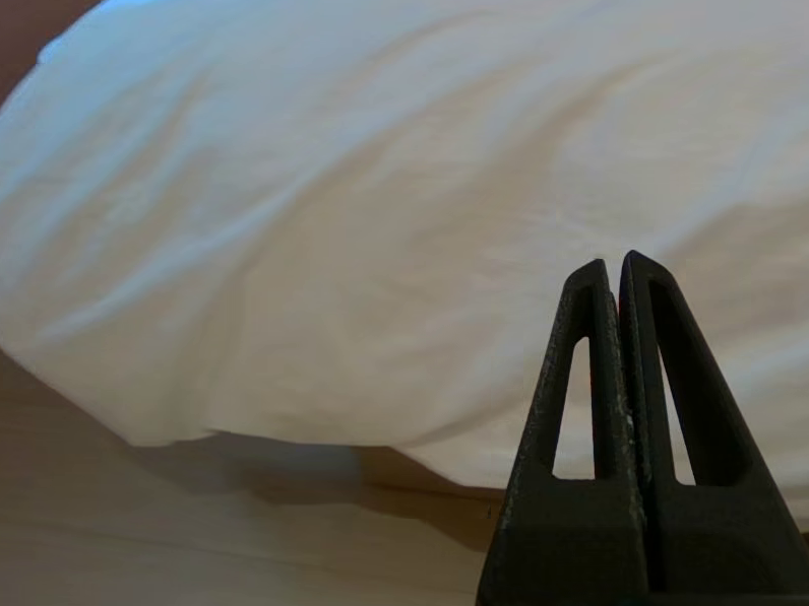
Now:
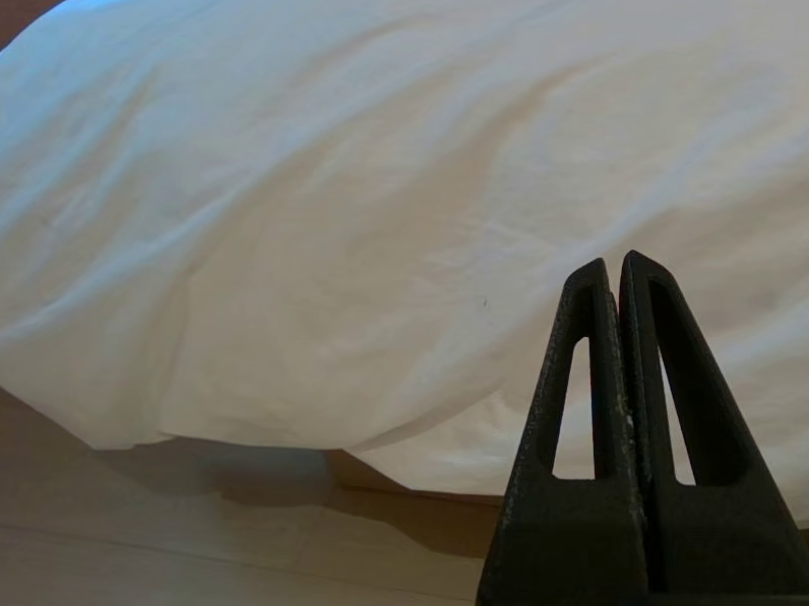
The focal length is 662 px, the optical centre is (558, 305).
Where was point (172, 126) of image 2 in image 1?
[227, 121]
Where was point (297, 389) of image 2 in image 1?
[351, 385]
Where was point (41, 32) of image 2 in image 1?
[88, 28]
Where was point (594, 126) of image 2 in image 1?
[657, 122]
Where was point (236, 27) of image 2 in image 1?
[288, 23]
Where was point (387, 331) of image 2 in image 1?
[445, 327]
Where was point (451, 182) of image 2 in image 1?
[513, 177]
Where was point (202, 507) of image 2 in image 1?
[233, 505]
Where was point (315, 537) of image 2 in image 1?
[348, 535]
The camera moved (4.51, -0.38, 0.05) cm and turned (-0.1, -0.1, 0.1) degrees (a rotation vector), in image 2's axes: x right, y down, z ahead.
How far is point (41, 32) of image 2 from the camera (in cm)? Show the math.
Same point in image 1: (88, 28)
Lens distortion: too large to triangulate
Estimated depth ≈ 60.4 cm
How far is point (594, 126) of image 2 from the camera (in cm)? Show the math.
Same point in image 1: (657, 122)
Lens distortion: small
Corrected for the turn = (657, 122) rotated by (0.1, 0.1, -0.1) degrees = (658, 121)
Shift in x = 658 - 594 = 64 px
Pixels from centre = 658 - 558 = 100 px
Depth = (focal length · move right - pixels from centre · move ahead) / shift = (662 · 4.51 - 100 · 0.05) / 64 = (2985.62 - 5) / 64 = 2980.62 / 64 = 46.6 cm
